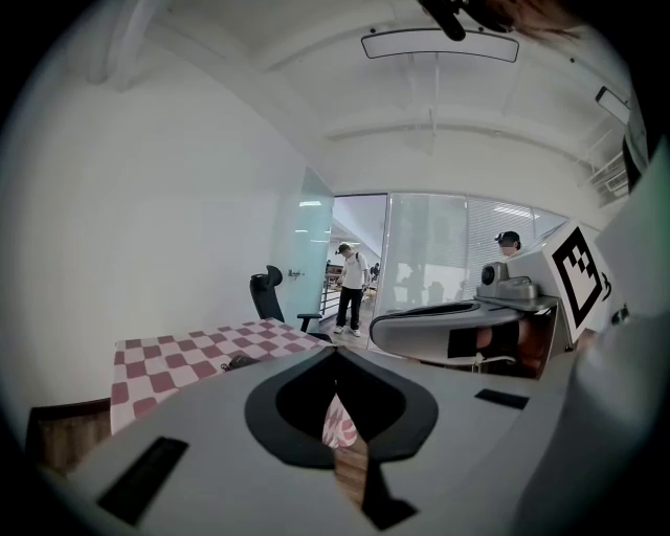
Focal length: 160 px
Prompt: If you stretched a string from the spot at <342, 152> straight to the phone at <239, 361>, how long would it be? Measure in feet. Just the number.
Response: 9.7

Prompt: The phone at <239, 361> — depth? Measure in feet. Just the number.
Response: 1.3

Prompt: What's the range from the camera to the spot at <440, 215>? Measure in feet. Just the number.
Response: 6.1

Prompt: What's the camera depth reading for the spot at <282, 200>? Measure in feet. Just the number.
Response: 5.3

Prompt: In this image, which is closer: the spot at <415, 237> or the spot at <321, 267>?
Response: spot at <415, 237>

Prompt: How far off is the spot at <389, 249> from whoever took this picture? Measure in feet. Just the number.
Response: 7.0

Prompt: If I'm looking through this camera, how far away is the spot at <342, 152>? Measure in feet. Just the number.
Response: 7.6

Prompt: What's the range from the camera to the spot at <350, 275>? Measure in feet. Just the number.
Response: 9.0

